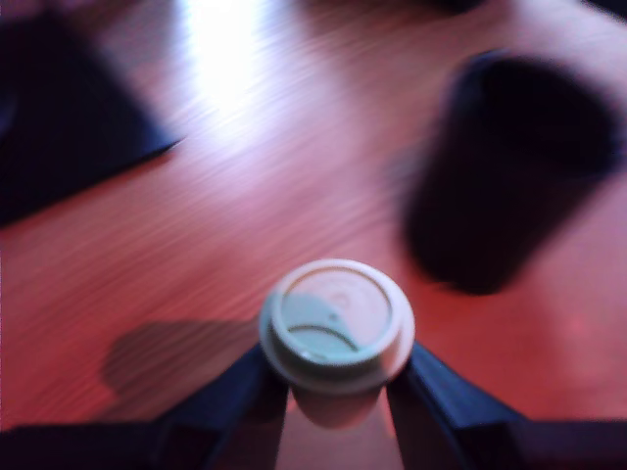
Camera-to-off-white tapered plastic capsule at (337, 322) range?
It's roughly 4 inches from the lens.
Camera-to-point at (385, 192) range?
It's roughly 11 inches from the lens.
Camera-to-reddish-brown wooden table at (195, 245) range?
It's roughly 10 inches from the lens.
Camera-to-point at (248, 375) range?
It's roughly 4 inches from the lens.
Camera-to-point at (261, 236) range?
It's roughly 10 inches from the lens.
Camera-to-point at (434, 174) range?
It's roughly 8 inches from the lens.
Depth to the point at (373, 210), please.
I'd say 11 inches.
